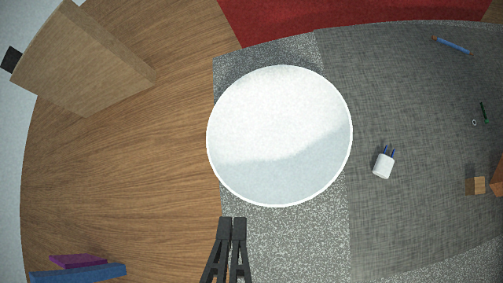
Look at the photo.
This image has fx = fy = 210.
I need to know which of the bowl at (279,136) and the bolt at (484,113) is closer to the gripper fingertips. Answer in JSON.
=> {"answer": "bowl"}
Fingertips: closer than 0.1 metres to the cube at (475,185)? Answer in JSON.
=> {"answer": false}
how far is the plug at (383,164) off the gripper centerline, left or right (m)? Answer in JSON. Positive means right.
=> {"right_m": 0.181}
What horizontal-and-vertical displacement aligns the gripper with the spot at (294,63) (m)? Answer in JSON. Positive means right and down.
=> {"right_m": 0.077, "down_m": -0.060}
How far would my fingertips travel in a straight line to get to the spot at (334,279) (m)? Answer in JSON.
=> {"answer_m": 0.231}
